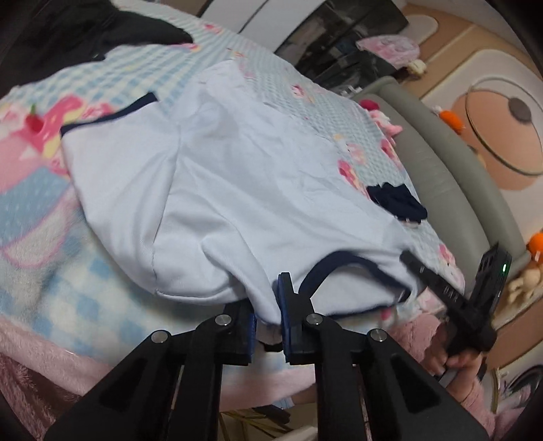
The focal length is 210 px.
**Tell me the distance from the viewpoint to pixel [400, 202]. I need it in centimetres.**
50.1 cm, roughly.

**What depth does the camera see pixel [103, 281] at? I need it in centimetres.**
I'd say 9.9 cm.

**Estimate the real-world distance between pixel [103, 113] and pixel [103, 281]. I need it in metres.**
They're about 0.163 m apart.

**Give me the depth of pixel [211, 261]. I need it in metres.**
Depth: 0.114 m.

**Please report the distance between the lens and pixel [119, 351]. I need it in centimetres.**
About 8.6 cm.

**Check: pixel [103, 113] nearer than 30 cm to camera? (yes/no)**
yes

